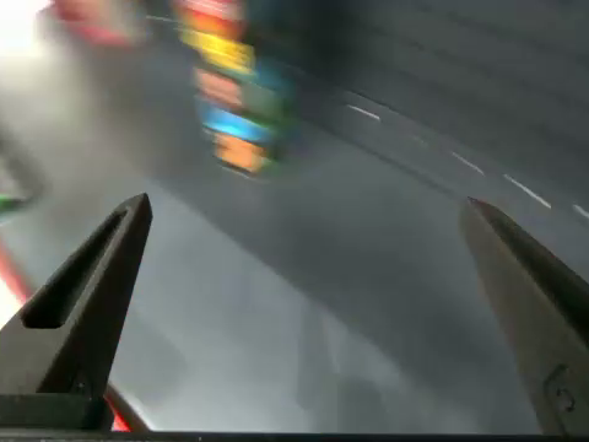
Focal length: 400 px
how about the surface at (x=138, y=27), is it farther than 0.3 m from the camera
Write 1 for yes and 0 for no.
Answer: 1
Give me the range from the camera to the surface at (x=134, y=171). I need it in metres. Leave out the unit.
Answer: 0.41
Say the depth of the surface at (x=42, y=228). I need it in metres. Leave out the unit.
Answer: 0.37
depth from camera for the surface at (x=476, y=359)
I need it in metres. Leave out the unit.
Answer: 0.29
